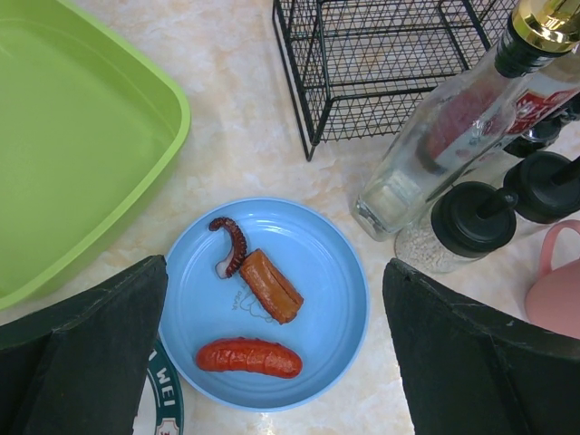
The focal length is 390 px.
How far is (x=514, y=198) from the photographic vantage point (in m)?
0.290

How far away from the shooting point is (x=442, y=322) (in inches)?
3.87

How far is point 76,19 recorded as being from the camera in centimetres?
39.7

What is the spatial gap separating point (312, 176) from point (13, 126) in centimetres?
34.3

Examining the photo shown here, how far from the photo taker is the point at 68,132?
42.8 cm

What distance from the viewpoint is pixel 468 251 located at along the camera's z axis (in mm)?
325

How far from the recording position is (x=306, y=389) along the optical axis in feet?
1.139

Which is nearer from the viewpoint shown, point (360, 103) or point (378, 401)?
point (378, 401)

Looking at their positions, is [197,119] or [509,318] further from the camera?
[197,119]

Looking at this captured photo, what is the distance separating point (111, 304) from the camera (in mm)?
97

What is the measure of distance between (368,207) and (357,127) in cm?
12.9

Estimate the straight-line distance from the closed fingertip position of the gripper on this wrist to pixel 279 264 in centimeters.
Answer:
25.2

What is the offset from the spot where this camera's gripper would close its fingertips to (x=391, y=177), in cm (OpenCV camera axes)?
(9.1, -5.3, 18.3)

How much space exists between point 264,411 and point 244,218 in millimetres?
182

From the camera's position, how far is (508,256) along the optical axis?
438mm

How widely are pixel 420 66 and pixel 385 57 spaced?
0.047 metres

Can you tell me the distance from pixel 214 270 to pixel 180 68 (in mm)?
264

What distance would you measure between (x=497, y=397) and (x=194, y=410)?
329 millimetres

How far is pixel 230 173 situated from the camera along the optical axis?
43.7cm

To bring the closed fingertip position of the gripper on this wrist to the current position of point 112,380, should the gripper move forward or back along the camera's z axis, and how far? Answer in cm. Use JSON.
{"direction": "back", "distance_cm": 5.1}

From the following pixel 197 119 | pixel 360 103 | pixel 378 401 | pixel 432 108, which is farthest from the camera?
pixel 360 103

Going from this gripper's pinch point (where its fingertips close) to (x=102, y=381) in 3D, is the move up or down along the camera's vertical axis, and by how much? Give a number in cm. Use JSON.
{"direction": "down", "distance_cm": 2.1}

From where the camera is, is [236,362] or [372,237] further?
[372,237]

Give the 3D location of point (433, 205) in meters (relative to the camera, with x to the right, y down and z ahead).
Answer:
(0.125, -0.011, 0.347)

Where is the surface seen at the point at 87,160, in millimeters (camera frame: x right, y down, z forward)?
(-223, -62, 418)

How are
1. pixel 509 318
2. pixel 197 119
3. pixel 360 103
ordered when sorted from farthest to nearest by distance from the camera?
pixel 360 103
pixel 197 119
pixel 509 318

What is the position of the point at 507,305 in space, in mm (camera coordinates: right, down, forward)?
(227, 92, 417)
